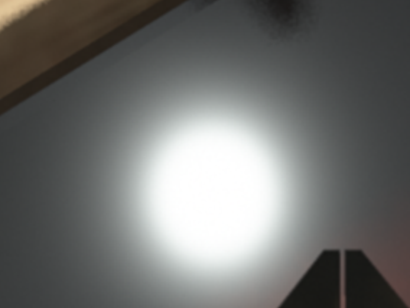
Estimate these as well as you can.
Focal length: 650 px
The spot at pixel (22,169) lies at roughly 7 in from the camera.
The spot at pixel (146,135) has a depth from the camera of 7 in.
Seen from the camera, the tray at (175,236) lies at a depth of 8 in.
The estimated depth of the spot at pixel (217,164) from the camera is 7 in.
